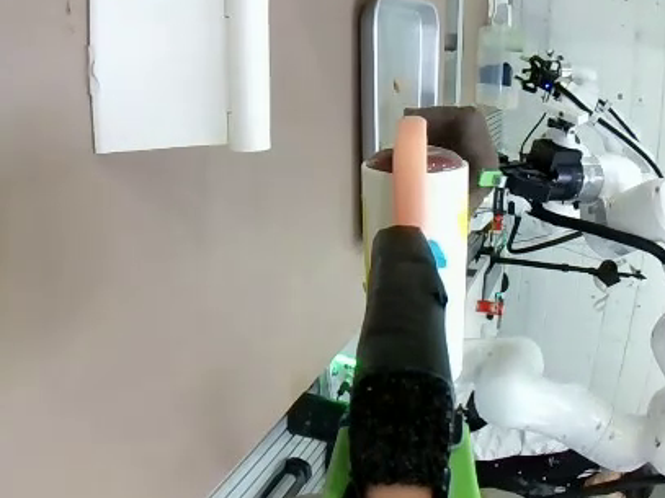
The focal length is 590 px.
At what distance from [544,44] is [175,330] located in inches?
147.90

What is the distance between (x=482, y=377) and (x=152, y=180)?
0.776m

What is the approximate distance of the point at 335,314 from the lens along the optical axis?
2.489 ft

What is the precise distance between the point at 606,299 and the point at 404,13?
3567mm

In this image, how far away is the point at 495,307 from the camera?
276.0 centimetres

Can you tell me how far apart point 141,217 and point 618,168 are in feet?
2.362

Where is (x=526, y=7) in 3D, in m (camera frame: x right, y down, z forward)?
(1.261, -1.622, 3.553)

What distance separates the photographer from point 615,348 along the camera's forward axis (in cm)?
392.7

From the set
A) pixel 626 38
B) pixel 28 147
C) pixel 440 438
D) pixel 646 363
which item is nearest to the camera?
pixel 440 438

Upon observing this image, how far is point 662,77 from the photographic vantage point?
10.837 feet

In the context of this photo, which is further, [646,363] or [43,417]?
[646,363]

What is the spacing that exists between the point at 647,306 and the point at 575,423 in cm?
332.0

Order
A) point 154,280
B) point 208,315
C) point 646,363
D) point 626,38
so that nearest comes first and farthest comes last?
point 154,280
point 208,315
point 626,38
point 646,363

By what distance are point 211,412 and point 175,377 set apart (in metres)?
0.070

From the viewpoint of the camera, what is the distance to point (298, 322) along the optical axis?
0.659 meters

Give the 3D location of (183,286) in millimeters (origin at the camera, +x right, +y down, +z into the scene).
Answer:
(-118, 29, 458)

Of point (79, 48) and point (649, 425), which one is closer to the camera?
point (79, 48)

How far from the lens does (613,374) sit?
13.069ft

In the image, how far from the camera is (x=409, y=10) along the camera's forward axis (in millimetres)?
870

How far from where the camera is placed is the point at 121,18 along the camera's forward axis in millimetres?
330

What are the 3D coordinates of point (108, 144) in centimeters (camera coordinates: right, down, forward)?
(-14.2, -6.7, 35.3)

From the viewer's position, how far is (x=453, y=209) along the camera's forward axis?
19.7 centimetres

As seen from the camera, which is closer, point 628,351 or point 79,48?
point 79,48
